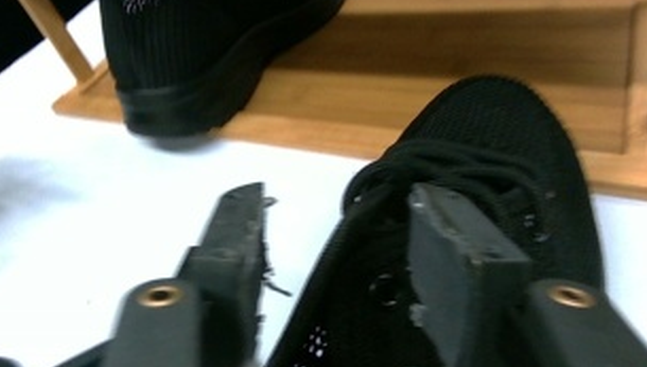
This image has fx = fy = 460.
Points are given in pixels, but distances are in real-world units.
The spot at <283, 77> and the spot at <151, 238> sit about 161 millimetres from each other.
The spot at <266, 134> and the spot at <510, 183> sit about 186 millimetres from each other.
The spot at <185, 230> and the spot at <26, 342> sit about 106 millimetres from each other.
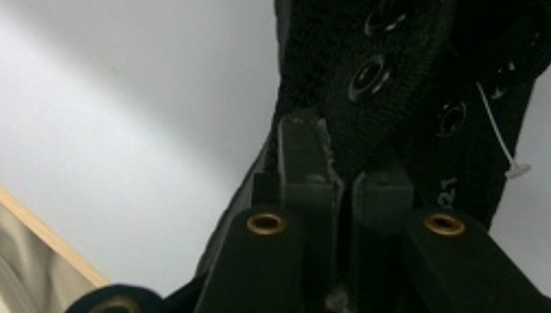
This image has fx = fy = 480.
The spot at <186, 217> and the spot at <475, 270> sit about 179 millimetres from each other.
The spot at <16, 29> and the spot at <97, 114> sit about 66 millimetres from each other.
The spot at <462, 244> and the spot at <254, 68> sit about 168 millimetres from each other.
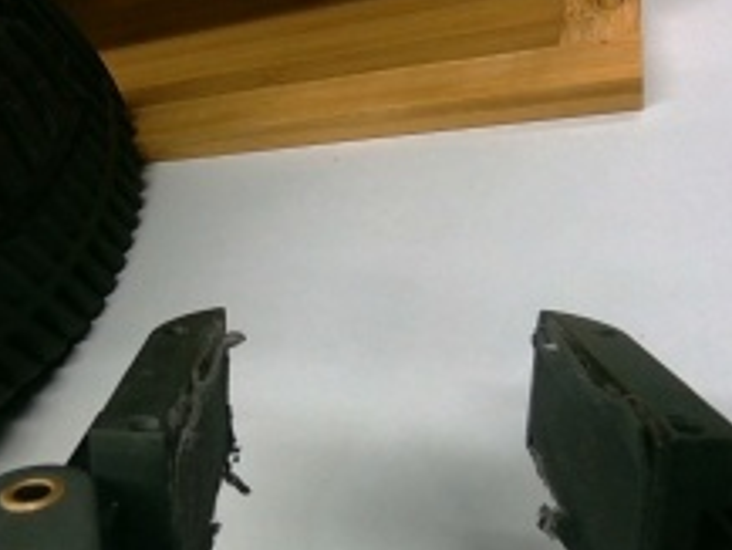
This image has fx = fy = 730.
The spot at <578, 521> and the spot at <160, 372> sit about 53 millimetres from each other.
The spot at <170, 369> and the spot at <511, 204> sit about 115 millimetres from each other.
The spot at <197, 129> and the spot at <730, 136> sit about 147 millimetres from each other.
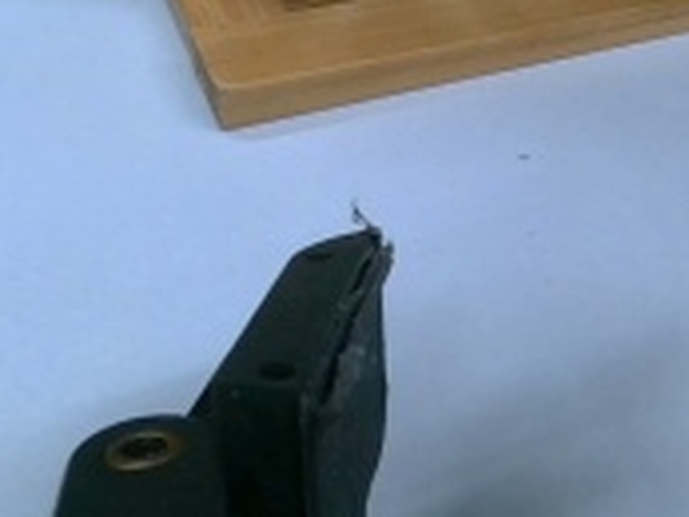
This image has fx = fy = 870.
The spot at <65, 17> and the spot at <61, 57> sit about 14 millimetres from each other.
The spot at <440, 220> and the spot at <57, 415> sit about 70 millimetres from each other.
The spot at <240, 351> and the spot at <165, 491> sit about 16 millimetres from each other.
